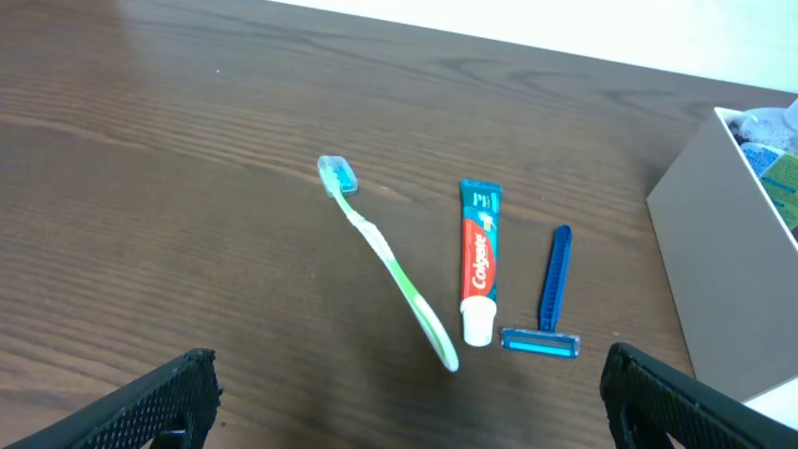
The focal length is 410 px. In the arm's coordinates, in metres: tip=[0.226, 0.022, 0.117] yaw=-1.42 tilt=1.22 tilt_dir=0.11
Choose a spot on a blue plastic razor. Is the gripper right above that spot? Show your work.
Blue plastic razor: pixel (541, 342)
Spot straight below the gripper: below the image
Error right in the image ≈ 0.099 m
Error up in the image ≈ 0.076 m
Image right, in the arm's axes = (cos(yaw), sin(yaw)) = (cos(-1.42), sin(-1.42)) = (0.150, -0.989)
Image up, in the arm's axes = (-sin(yaw), cos(yaw)) = (0.989, 0.150)
Move = error right * image right + error up * image up = 0.099 * (0.150, -0.989) + 0.076 * (0.989, 0.150) = (0.090, -0.087) m
New position = tip + move = (0.226, 0.022) + (0.090, -0.087) = (0.316, -0.065) m
Length of the move = sqrt(0.090^2 + (-0.087)^2) = 0.125 m
Lined up (within 0.02 m)? 0.125 >= 0.02, so no
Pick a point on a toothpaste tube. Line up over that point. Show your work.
Toothpaste tube: pixel (480, 192)
Spot straight below the gripper: below the image
Error right in the image ≈ 0.076 m
Error up in the image ≈ 0.202 m
Image right, in the arm's axes = (cos(yaw), sin(yaw)) = (cos(-1.42), sin(-1.42)) = (0.150, -0.989)
Image up, in the arm's axes = (-sin(yaw), cos(yaw)) = (0.989, 0.150)
Move = error right * image right + error up * image up = 0.076 * (0.150, -0.989) + 0.202 * (0.989, 0.150) = (0.211, -0.045) m
New position = tip + move = (0.226, 0.022) + (0.211, -0.045) = (0.437, -0.023) m
Length of the move = sqrt(0.211^2 + (-0.045)^2) = 0.216 m
Already lined up (within 0.02 m)? 0.216 >= 0.02, so no
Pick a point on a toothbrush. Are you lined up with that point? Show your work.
Toothbrush: pixel (337, 173)
Spot straight below the gripper: below the image
Error right in the image ≈ -0.038 m
Error up in the image ≈ 0.206 m
Image right, in the arm's axes = (cos(yaw), sin(yaw)) = (cos(-1.42), sin(-1.42)) = (0.150, -0.989)
Image up, in the arm's axes = (-sin(yaw), cos(yaw)) = (0.989, 0.150)
Move = error right * image right + error up * image up = -0.038 * (0.150, -0.989) + 0.206 * (0.989, 0.150) = (0.198, 0.068) m
New position = tip + move = (0.226, 0.022) + (0.198, 0.068) = (0.424, 0.090) m
Length of the move = sqrt(0.198^2 + 0.068^2) = 0.209 m
Lined up (within 0.02 m)? 0.209 >= 0.02, so no
